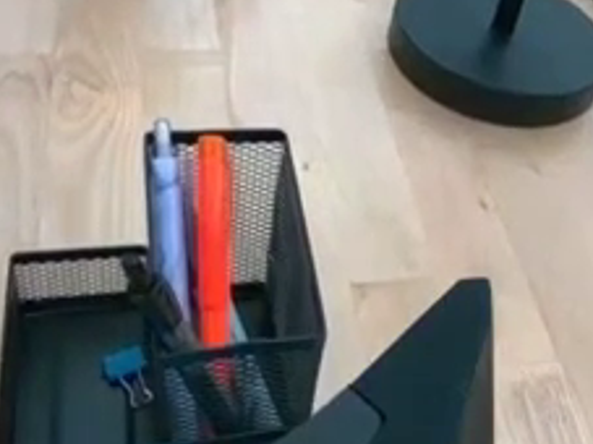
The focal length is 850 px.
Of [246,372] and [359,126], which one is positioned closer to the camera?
[246,372]

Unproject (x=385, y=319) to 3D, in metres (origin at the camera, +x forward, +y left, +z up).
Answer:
(0.406, -0.043, -0.046)

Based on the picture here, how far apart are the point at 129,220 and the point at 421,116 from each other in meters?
0.185

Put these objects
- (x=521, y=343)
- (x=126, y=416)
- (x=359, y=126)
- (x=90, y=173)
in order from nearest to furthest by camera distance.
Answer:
(x=126, y=416) < (x=521, y=343) < (x=90, y=173) < (x=359, y=126)

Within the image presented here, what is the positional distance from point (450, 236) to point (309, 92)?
0.432 ft

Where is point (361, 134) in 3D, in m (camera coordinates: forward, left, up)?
(0.495, -0.039, 0.051)

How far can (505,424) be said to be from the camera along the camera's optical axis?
371 millimetres

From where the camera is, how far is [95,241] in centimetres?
42.3

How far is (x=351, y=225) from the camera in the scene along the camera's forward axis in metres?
0.445

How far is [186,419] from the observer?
0.295 m

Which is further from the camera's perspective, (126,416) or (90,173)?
(90,173)

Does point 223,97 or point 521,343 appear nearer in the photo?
point 521,343

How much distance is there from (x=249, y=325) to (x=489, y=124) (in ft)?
0.732

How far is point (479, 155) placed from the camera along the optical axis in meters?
0.494

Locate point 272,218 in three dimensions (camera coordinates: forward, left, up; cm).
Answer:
(35.1, 0.8, 0.2)

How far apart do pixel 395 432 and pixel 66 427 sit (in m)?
0.311

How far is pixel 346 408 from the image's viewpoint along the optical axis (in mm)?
72

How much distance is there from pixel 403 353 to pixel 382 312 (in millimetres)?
328

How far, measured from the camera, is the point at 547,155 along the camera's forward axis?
0.501 m

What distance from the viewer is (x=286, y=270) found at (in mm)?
328

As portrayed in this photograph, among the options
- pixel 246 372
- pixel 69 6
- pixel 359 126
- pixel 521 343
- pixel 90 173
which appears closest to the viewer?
pixel 246 372

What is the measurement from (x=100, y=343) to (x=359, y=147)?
0.180 metres

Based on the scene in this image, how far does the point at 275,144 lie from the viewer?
334 mm
